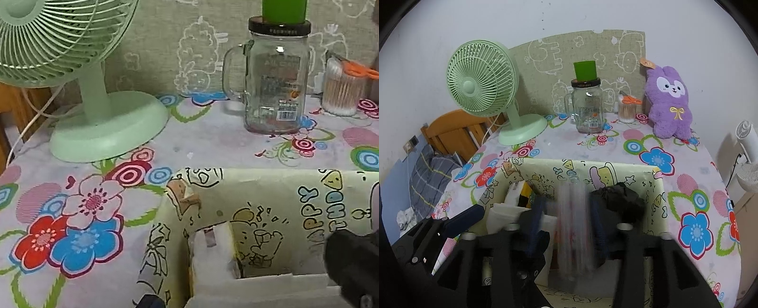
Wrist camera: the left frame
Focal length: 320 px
the spot at pixel (306, 133) z-depth: 392 millimeters.
the spot at pixel (349, 47) vs the mint-green desk fan located at (48, 5) nearer: The mint-green desk fan located at (48, 5).
real distance the spot at pixel (77, 223) to the mint-green desk fan located at (48, 5): 205 millimeters.
